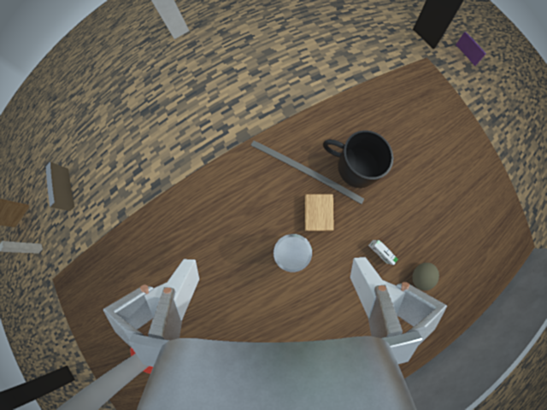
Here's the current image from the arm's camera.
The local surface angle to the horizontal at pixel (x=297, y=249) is 0 deg.
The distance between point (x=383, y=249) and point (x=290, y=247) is 19.6 cm.
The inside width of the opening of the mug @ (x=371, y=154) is 8.7 cm.
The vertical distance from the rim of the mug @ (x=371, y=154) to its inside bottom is 7.4 cm.
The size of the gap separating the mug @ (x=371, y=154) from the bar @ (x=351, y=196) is 1.1 cm.
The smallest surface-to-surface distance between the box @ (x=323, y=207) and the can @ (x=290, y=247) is 1.6 cm.
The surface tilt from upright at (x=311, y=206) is 90 deg.
